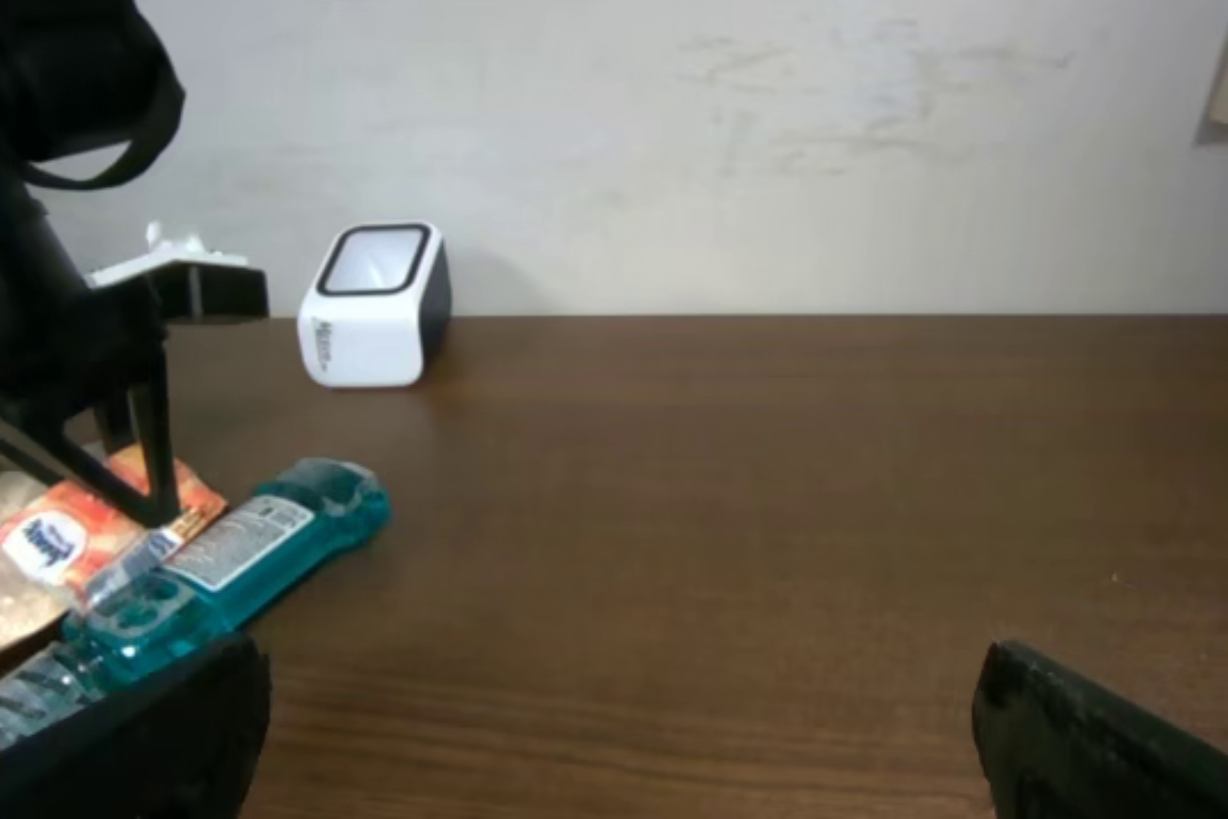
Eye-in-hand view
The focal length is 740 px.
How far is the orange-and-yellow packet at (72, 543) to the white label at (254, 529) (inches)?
2.8 inches
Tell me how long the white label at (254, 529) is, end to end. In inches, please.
2.2 inches
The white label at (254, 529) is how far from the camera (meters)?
0.344 meters
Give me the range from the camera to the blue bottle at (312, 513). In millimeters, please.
356 millimeters
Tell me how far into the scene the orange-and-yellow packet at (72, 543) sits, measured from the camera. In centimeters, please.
31.7 centimeters
